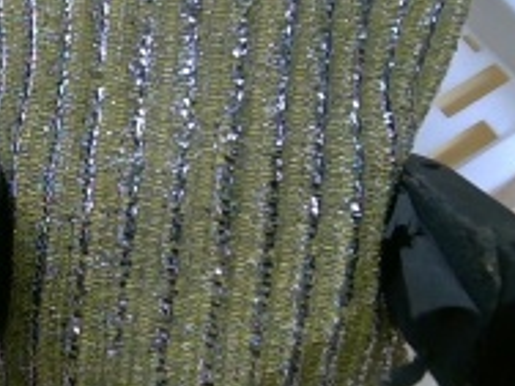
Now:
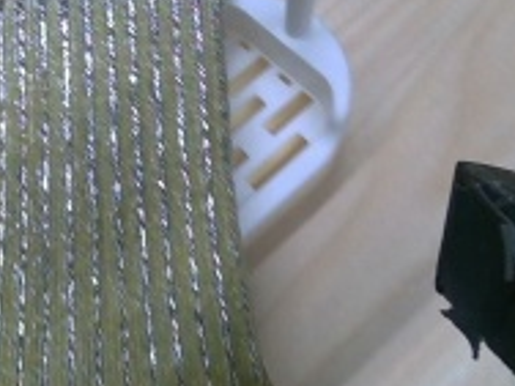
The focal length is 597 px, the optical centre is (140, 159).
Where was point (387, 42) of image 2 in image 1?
out of view
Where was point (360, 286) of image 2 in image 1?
out of view
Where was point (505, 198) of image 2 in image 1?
on the gripper
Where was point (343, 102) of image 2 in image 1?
out of view
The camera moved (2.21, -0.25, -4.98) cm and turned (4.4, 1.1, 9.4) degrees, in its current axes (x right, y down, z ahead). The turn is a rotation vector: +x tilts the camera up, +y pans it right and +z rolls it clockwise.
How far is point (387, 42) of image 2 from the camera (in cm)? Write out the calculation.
Match in image 1: out of view, so can't triangulate
Estimated depth ~ 19.9 cm
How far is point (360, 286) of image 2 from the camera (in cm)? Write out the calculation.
Match in image 1: out of view, so can't triangulate
Estimated depth ~ 17.4 cm
